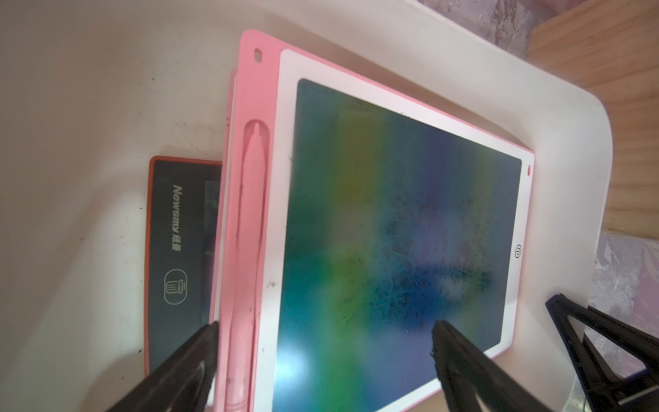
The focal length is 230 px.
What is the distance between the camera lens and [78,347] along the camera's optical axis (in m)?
0.132

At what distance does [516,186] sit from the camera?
0.695 feet

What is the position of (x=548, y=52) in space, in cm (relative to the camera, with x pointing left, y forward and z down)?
(-22.9, 23.7, -14.5)

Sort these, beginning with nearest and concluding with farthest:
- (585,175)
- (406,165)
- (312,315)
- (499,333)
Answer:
(312,315), (406,165), (585,175), (499,333)

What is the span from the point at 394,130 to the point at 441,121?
43 mm

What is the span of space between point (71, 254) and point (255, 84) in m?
0.137

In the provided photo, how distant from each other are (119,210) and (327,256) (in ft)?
0.402

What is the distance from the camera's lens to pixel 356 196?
4.91 inches

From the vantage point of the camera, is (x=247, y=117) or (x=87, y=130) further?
(x=87, y=130)

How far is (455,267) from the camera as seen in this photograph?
0.174 metres

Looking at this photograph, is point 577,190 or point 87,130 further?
point 577,190

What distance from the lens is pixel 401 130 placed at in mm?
137

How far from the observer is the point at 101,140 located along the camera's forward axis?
12.8 centimetres

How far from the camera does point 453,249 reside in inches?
6.74

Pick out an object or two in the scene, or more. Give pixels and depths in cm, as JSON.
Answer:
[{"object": "rainbow screen", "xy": [392, 214], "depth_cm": 13.8}]

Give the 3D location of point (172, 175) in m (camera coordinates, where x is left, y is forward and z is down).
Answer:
(0.091, 0.136, -0.015)

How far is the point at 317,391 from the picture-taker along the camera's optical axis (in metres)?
0.122
